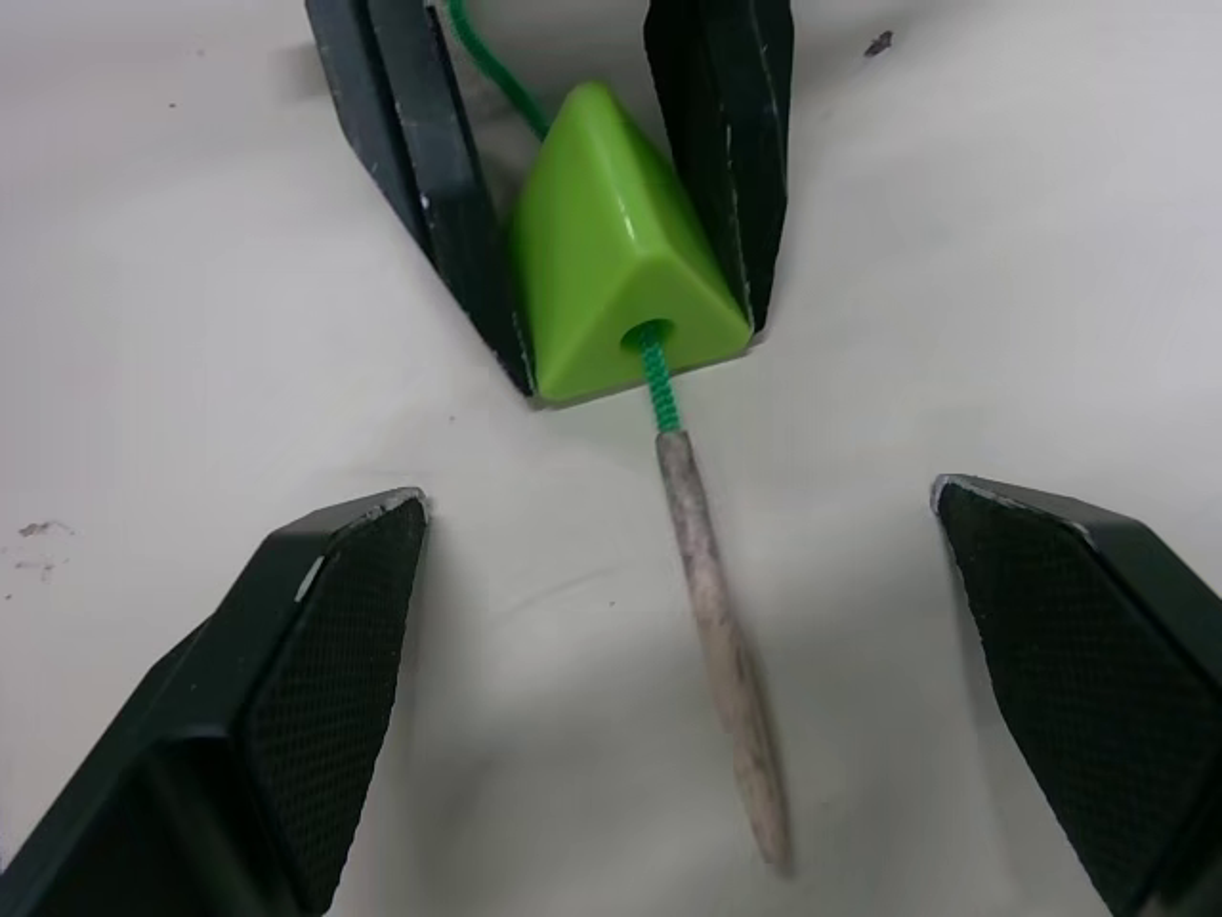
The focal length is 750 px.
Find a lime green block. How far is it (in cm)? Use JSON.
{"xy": [608, 247], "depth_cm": 8.9}
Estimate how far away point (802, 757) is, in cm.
8.9
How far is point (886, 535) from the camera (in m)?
0.099
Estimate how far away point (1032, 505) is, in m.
0.080
